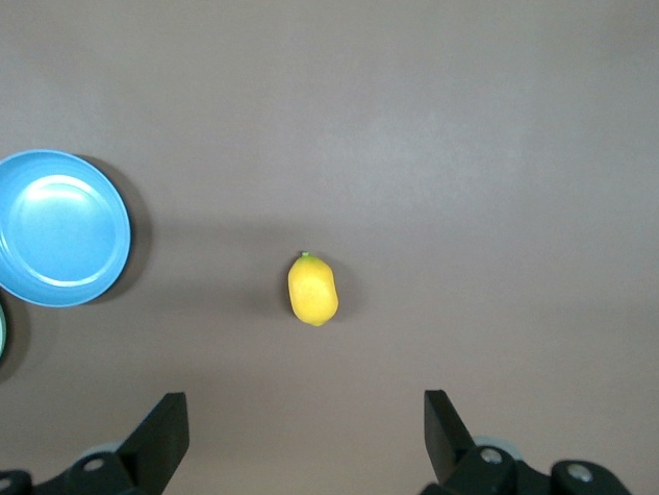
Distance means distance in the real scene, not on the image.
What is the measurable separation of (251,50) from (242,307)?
32.8 cm

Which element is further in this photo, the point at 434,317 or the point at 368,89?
the point at 434,317

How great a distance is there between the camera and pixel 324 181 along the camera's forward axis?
1.703ft

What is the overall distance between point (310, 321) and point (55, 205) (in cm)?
36.0

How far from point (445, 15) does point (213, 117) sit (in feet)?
1.025

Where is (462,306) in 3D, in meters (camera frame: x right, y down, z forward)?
(0.180, 0.080, 0.540)

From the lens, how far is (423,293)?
538mm

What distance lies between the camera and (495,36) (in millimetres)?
493

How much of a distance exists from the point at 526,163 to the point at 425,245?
166mm

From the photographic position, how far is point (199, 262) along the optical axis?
53.5 cm

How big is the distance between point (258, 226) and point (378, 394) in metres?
0.283

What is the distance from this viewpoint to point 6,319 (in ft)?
1.794

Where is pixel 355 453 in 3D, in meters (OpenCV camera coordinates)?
(0.037, 0.295, 0.571)

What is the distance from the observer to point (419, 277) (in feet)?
1.756

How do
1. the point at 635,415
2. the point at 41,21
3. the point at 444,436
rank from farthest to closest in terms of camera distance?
1. the point at 635,415
2. the point at 41,21
3. the point at 444,436

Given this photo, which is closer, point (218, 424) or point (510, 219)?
point (510, 219)

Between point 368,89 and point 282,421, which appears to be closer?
point 368,89

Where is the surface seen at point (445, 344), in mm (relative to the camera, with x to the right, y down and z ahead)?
(158, 132, 547)

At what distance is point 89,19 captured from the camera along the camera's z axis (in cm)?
49.4

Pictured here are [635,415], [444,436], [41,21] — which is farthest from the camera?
[635,415]

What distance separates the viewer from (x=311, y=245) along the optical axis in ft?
1.740

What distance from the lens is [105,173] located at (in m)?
0.519

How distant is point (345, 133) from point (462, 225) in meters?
0.193
